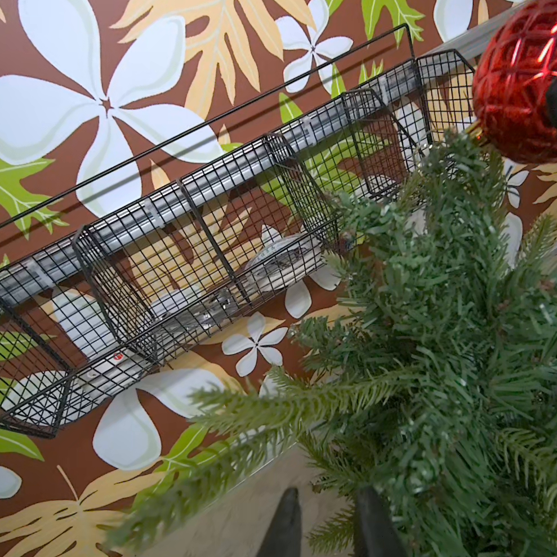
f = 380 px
Does reaching the red ornament at (538,43) with the camera take a longer move than reaching the tree at (497,395)?
Answer: no
With columns numbered from the left edge, is the column shift that would bring the red ornament at (538,43) to the centre positive or negative?
Answer: negative
Would shifting the gripper to the left, as the camera sees it, shrink its sideways misalignment with the tree at (497,395)?
Answer: no
